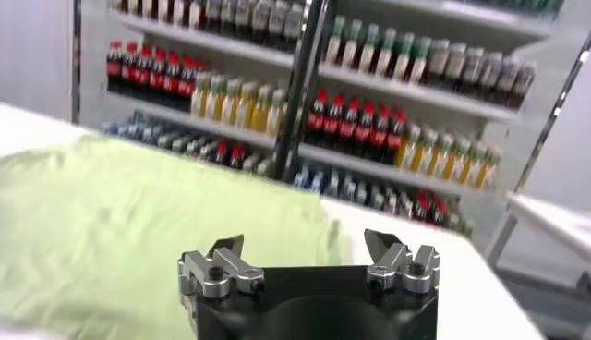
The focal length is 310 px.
How far into the scene is pixel x=21, y=134, counting from the camera? Use m. Use a full sentence.
=> The camera is separated from pixel x=21, y=134 by 0.47 m.
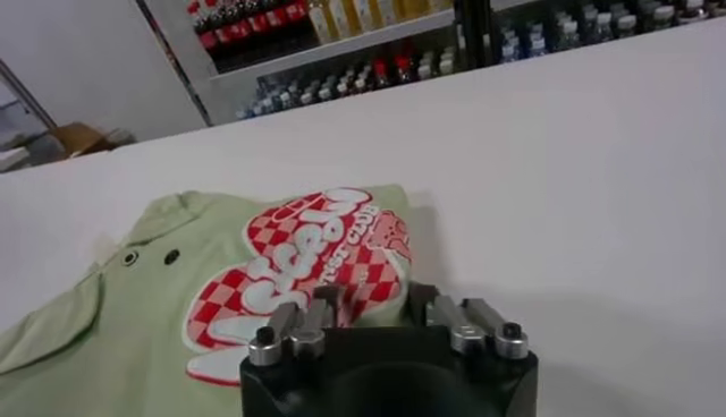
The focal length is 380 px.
How far into the scene is pixel x=669, y=260, counting from the camera? Use m. Use a full sentence.
=> The camera is separated from pixel x=669, y=260 by 0.20 m.
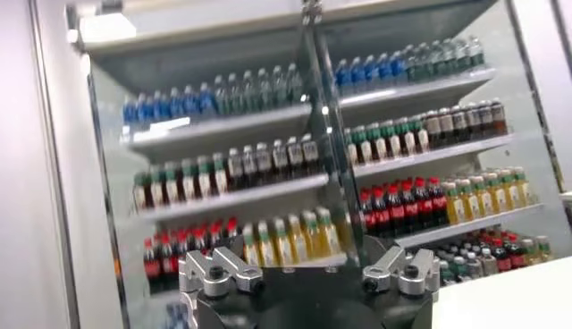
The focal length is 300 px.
How far into the scene is pixel x=77, y=313, counting from the camera? Use m. Use a full sentence.
=> The camera is separated from pixel x=77, y=313 by 1.75 m.
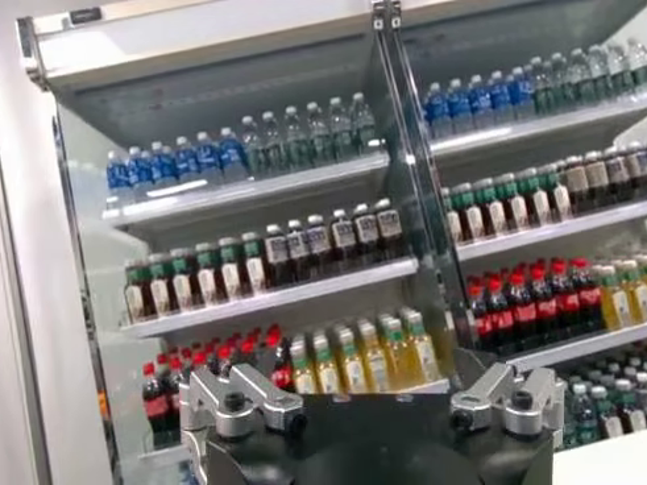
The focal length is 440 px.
How far into the scene is pixel x=629, y=287, counting from the camera? Use m. Use a full sentence.
=> The camera is separated from pixel x=629, y=287 by 1.29 m.
